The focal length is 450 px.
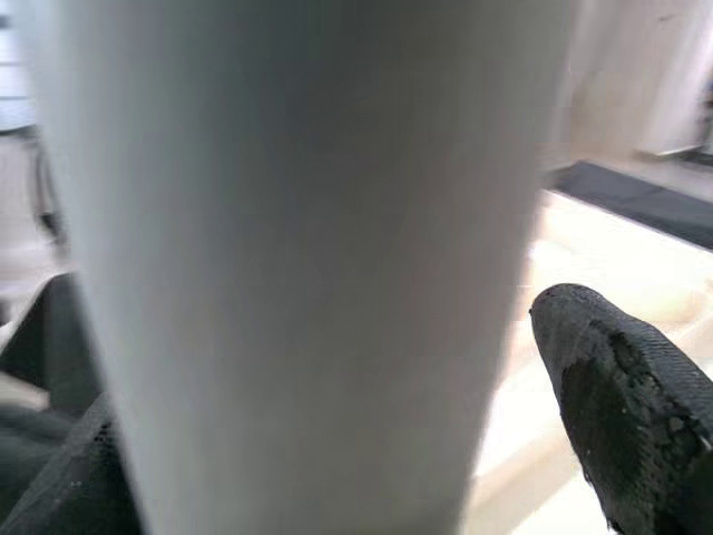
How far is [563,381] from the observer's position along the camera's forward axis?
79 millimetres

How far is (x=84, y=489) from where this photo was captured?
0.200 ft

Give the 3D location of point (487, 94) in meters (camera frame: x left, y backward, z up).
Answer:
(-0.013, -0.045, 0.017)

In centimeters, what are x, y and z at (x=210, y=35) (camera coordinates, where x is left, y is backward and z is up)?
(1.2, -3.8, 1.9)

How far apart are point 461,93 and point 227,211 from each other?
2.5 centimetres

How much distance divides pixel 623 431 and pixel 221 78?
0.07 metres

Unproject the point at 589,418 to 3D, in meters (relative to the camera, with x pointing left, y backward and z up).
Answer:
(-0.037, -0.070, -0.024)

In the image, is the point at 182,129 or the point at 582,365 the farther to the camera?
the point at 582,365

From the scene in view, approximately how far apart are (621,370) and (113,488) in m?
0.07

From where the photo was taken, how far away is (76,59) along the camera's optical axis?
0.04 metres

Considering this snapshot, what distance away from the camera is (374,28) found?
3.8 cm

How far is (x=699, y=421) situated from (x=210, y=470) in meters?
0.06

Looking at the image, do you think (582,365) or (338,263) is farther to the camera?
(582,365)

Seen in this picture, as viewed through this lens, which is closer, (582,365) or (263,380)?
(263,380)

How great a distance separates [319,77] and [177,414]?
0.148ft

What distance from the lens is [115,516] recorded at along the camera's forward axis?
2.49 inches

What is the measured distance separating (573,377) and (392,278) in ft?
0.15

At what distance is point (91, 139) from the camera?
0.05 m

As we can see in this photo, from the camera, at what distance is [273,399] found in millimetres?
55

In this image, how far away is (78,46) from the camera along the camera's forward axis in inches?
1.67

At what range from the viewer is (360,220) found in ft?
0.15
